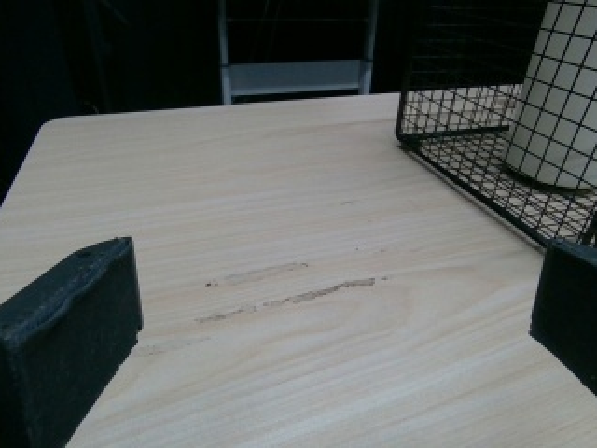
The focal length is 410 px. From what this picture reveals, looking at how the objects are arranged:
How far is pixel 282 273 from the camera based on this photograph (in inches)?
9.20

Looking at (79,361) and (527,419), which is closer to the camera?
(79,361)

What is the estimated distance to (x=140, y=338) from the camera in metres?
0.191

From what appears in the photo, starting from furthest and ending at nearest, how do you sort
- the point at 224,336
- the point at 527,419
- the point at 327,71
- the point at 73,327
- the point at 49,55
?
the point at 327,71 > the point at 49,55 > the point at 224,336 > the point at 527,419 > the point at 73,327

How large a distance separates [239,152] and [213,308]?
211mm

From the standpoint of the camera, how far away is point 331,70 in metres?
1.680

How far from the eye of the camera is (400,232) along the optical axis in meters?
0.271

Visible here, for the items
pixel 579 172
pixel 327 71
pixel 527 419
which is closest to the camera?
pixel 527 419

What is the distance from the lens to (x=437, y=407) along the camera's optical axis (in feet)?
0.526

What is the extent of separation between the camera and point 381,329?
0.196m

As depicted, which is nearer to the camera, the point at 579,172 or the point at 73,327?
the point at 73,327

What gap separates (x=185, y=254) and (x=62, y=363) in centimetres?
18.7

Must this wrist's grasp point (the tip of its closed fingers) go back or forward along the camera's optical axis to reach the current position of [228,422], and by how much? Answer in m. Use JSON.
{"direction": "forward", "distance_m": 0.041}

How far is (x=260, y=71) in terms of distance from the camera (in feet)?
5.433

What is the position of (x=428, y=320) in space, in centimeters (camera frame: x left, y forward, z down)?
(-6.5, 20.2, 4.8)

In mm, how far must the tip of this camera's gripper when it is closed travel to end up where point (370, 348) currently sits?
91

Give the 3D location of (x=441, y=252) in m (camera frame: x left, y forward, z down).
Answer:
(-0.088, 0.250, 0.018)

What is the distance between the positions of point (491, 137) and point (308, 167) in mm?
208

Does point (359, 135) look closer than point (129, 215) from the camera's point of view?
No

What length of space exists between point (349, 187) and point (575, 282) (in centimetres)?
25.7

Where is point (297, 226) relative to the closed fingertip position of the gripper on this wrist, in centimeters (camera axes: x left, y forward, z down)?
(1.1, 16.4, -0.6)

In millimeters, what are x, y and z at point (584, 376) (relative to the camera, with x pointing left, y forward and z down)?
(-53, 74, 28)

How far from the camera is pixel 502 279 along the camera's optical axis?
0.229m

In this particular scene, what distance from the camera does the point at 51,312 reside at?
6.3 centimetres

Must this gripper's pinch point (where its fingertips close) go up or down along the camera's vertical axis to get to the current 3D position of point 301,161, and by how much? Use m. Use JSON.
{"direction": "up", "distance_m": 0.065}

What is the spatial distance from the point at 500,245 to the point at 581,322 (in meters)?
0.203

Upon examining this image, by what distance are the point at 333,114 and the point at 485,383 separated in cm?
37.8
